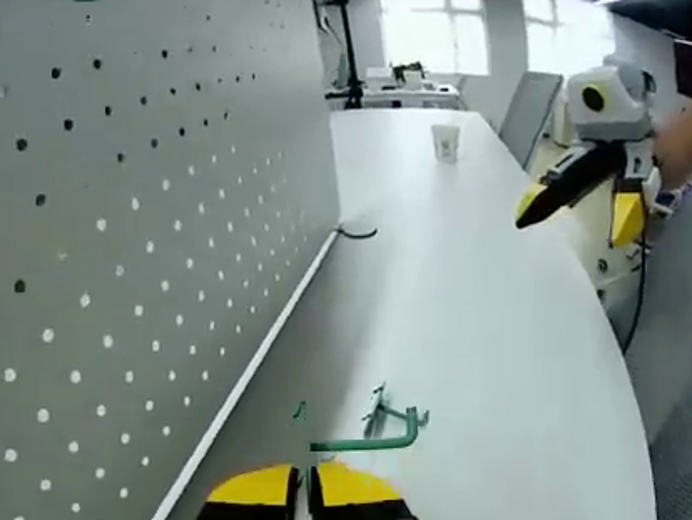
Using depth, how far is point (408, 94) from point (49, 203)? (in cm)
The distance is about 362.3 cm.
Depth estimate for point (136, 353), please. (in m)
Maybe 0.160 m.
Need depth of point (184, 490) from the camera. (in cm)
About 18.8 cm from the camera.
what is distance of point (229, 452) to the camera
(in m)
Roughly 0.220 m from the viewpoint.
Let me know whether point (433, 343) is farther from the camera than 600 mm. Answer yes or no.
no
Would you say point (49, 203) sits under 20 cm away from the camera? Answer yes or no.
yes
